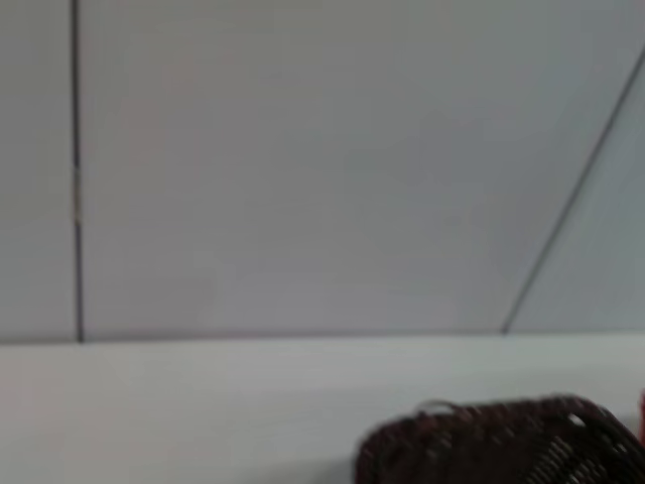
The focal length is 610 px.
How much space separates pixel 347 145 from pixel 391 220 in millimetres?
96

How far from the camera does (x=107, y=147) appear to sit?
47.2cm

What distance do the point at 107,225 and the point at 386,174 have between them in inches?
9.55

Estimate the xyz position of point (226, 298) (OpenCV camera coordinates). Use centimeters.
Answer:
(-8.6, 5.2, 58.7)

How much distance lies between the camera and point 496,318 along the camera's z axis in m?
0.70

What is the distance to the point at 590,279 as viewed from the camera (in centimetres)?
69.6

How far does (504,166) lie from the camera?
22.67 inches

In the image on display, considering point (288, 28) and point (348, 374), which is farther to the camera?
point (348, 374)

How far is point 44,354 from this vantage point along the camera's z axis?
563 millimetres

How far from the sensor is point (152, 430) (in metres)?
0.51

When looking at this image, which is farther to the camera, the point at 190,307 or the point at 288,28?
the point at 190,307

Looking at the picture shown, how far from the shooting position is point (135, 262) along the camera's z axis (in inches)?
21.16

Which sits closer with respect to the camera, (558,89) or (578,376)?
(558,89)

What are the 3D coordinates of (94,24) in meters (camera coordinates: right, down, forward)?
(-0.151, -0.150, 0.424)

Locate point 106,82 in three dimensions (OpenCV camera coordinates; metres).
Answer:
(-0.151, -0.117, 0.446)

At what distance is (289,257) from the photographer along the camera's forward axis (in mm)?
576

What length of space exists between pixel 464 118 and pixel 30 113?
0.34 metres

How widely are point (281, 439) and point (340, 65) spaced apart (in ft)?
1.03

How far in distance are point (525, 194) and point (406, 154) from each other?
0.14 metres

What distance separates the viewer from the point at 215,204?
522mm

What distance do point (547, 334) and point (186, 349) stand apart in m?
0.42
